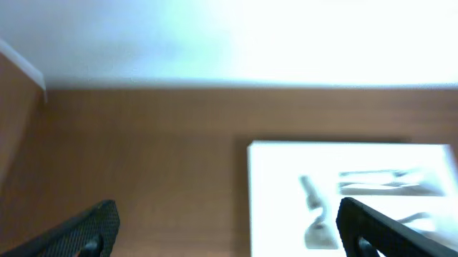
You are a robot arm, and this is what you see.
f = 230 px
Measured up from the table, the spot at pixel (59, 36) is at 8.9 in.
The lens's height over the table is 22.5 in.
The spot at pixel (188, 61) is 5.6 in above the table.
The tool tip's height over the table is 18.5 in.
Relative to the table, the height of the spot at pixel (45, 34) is 9.1 in.
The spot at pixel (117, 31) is 9.3 in above the table.
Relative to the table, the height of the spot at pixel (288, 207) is 0.0 in.
